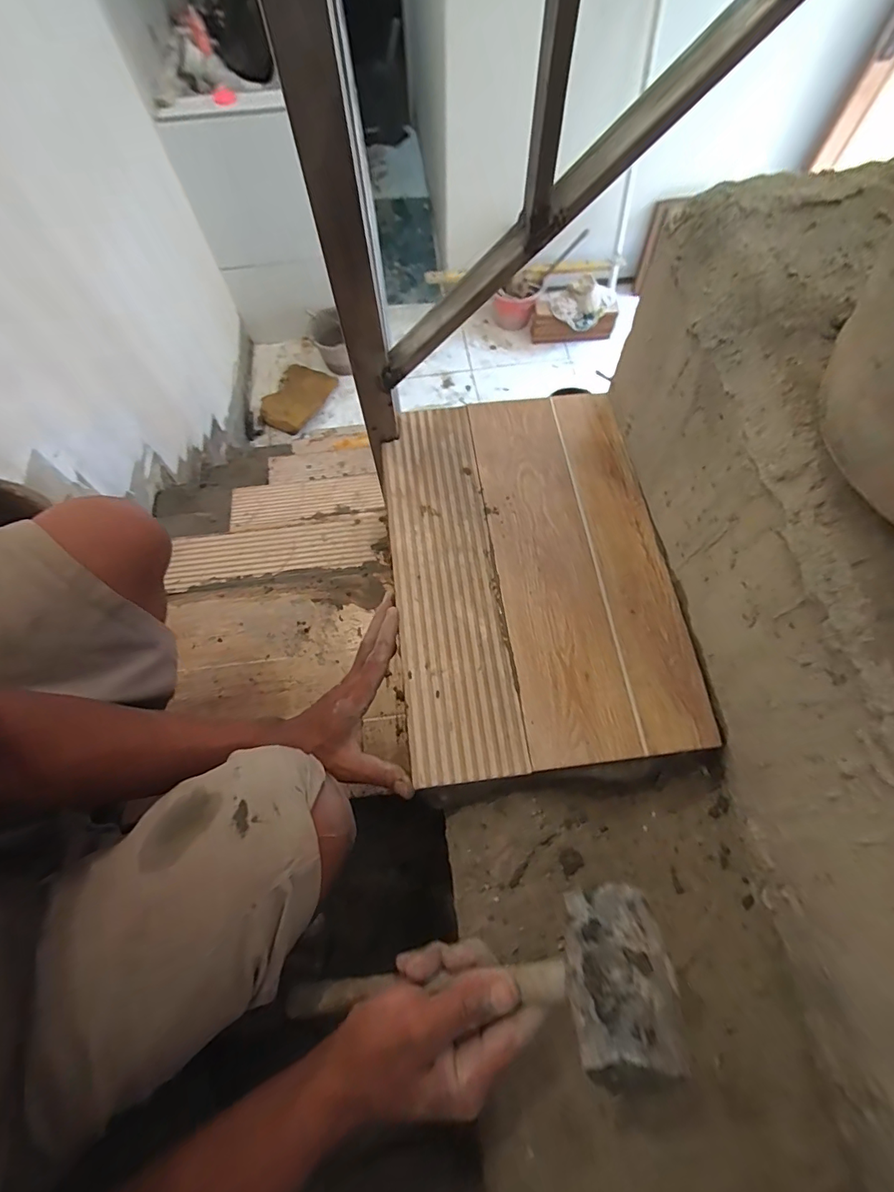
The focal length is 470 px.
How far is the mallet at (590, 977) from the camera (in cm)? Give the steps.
Endpoints: (287, 1017), (675, 969)
Actual size ≈ 26.4 cm
Size in the image = √((675 - 287)² + (1017 - 969)²) = 391 px
Distance = focal length × actual size / size in the image = 470 × 26.4 / 391 = 31.7 cm
